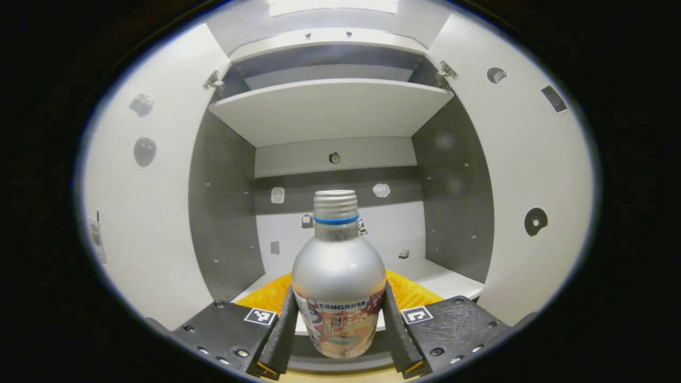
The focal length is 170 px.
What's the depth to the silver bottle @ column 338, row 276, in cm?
8.0 centimeters.
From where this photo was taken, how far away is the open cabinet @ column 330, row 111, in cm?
31.9 centimeters.
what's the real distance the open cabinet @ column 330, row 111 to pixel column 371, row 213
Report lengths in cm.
29.7 centimeters.
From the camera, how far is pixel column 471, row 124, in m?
0.208 meters.
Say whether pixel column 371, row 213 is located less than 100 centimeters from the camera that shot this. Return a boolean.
True
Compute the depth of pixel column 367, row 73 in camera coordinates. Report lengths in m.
0.353 meters.
